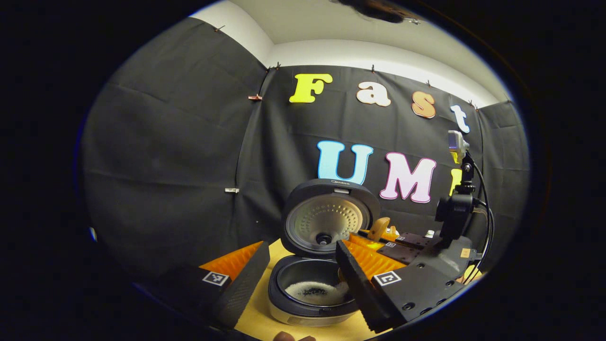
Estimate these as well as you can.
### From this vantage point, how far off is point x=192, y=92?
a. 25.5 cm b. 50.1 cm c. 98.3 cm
b.

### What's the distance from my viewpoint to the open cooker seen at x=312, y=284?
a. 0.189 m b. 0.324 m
b.

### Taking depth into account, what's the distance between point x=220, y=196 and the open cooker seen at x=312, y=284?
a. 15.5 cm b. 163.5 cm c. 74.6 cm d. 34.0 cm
c.

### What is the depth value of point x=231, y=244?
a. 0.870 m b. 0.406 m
a.

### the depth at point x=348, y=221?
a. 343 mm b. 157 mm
a.

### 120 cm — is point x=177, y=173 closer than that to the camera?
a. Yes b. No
a.

